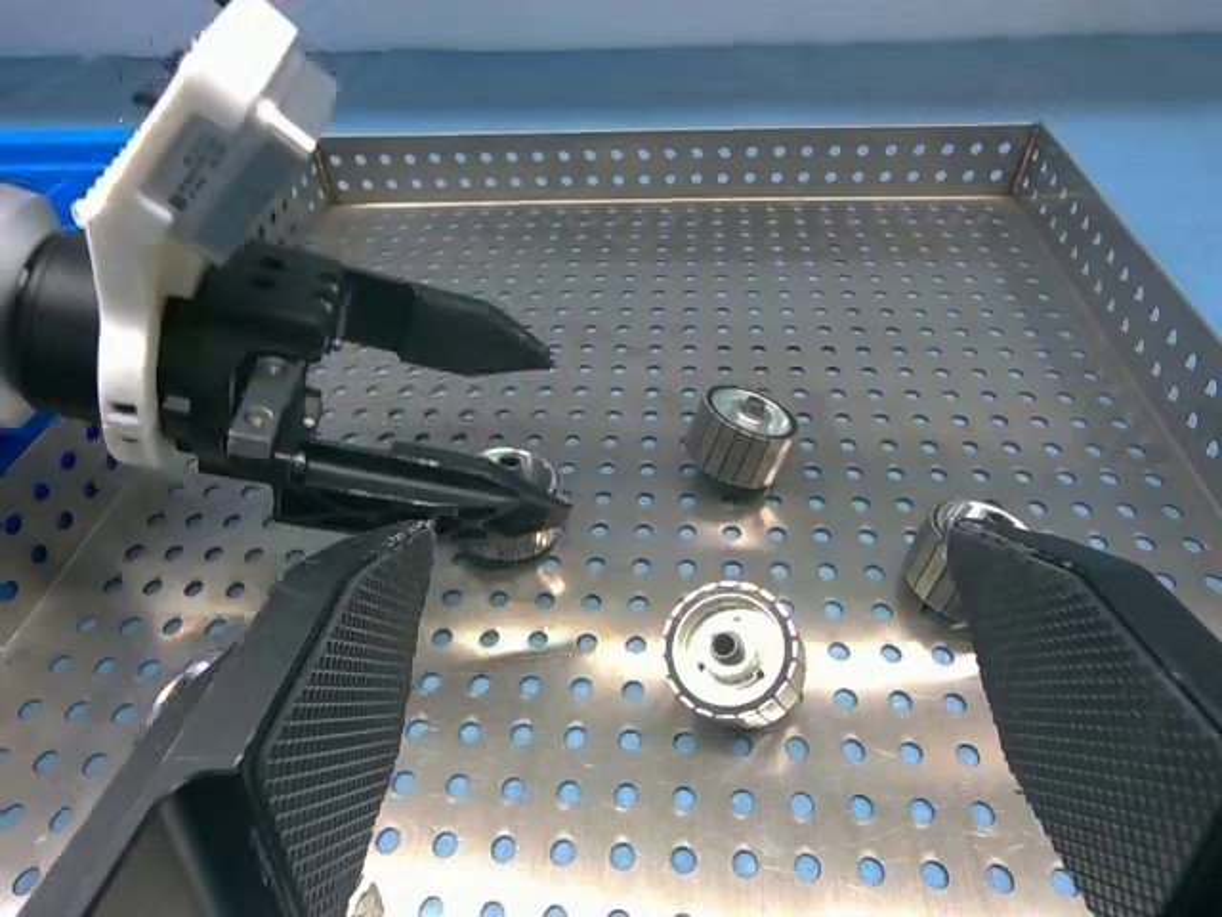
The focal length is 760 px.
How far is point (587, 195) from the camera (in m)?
0.44
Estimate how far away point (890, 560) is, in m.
0.25
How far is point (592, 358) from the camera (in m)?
0.33
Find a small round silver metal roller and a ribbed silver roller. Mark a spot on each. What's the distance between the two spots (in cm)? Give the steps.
Small round silver metal roller: pixel (736, 654), depth ≈ 19.7 cm
Ribbed silver roller: pixel (927, 574), depth ≈ 22.9 cm
Gap across the image ≈ 6.7 cm
Depth gap = 22.9 - 19.7 = 3.2 cm
Total distance = √(gap across the image² + depth gap²) = √(6.7² + 3.2²) = 7.4 cm
